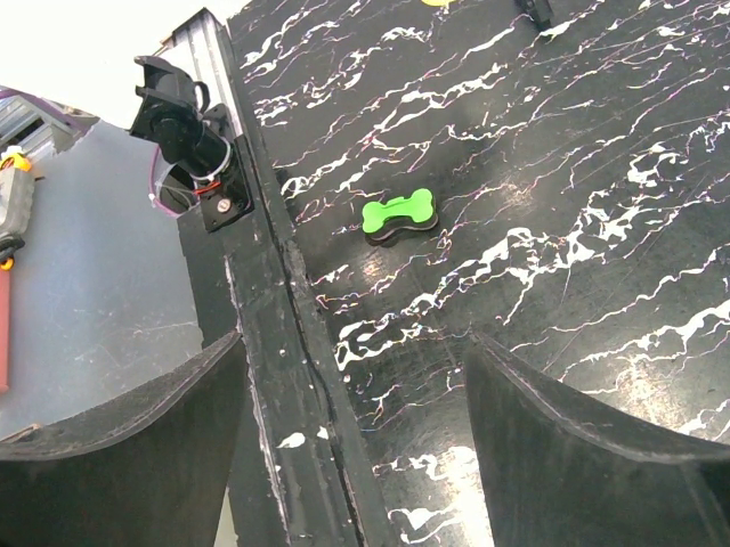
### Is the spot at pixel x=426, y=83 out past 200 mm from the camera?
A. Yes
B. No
A

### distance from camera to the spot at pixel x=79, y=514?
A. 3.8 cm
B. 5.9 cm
B

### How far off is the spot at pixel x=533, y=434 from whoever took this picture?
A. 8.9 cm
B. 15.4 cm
A

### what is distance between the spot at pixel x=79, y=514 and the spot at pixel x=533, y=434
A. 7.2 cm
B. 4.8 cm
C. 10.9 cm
A

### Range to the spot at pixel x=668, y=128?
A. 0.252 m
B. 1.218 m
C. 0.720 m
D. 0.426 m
D

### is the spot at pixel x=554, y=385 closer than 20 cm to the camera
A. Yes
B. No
A

